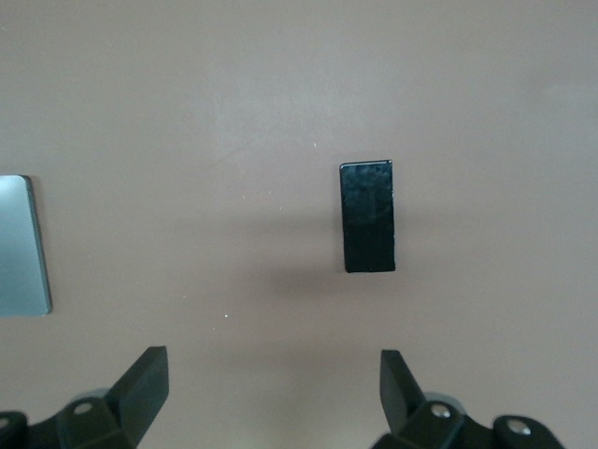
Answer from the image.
Q1. How far is pixel (23, 270) from where the picture was taken in millimetres?
A1. 530mm

Q2. the depth at pixel (566, 60) in millimetres?
A2. 472mm

Q3. Tell me the distance from the camera to pixel (351, 423). In millimetres, please.
A3. 573mm

Q4. I want to know how far pixel (58, 352) is from pixel (351, 423). In millimetres, please.
A4. 477mm

Q5. Please report the distance between the lens and pixel (58, 352). In millimetres, please.
A5. 563mm

Q6. Pixel (515, 170) is how far from the camera in millimetres?
A6. 498mm

Q7. what is distance of pixel (262, 363) to the camera
In millimetres, please.
A7. 558mm

